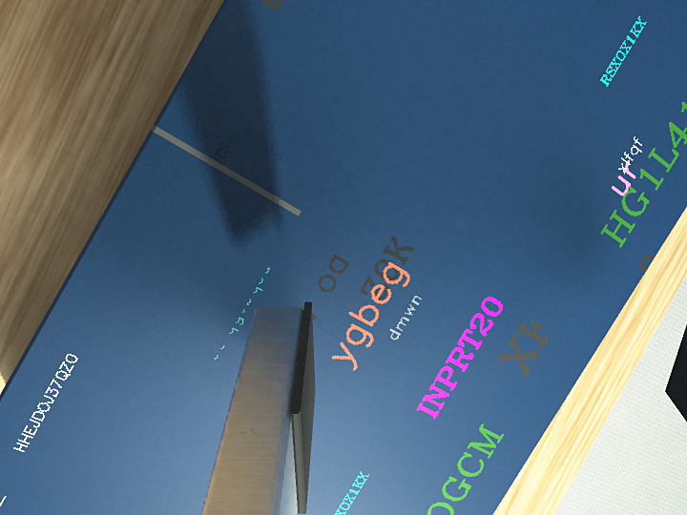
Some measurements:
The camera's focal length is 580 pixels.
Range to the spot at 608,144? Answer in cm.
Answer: 15.0 cm.
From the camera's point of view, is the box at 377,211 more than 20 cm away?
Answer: No.
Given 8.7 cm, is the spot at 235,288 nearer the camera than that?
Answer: No.
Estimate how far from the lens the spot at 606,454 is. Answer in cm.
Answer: 111.4 cm.
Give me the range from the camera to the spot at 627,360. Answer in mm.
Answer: 258 mm.
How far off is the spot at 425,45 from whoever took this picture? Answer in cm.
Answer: 13.2 cm.
